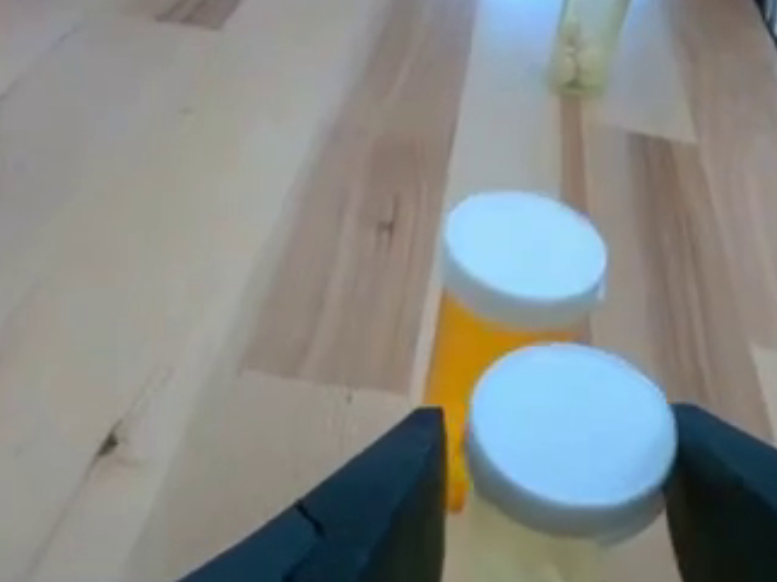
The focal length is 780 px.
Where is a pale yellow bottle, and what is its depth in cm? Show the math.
Pixel: (573, 429)
Endpoints: (467, 513), (636, 533)
Size in the image = √((636 − 467)² + (533 − 513)²) = 170 px
Real size ≈ 2.1 cm
Depth = focal length × real size ÷ size in the image = 780 × 2.1 ÷ 170 = 9.6 cm
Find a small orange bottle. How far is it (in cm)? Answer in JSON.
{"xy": [525, 251], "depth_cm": 12.1}
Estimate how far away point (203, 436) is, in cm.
15.9
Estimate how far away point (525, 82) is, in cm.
29.4
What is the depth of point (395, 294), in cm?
19.8
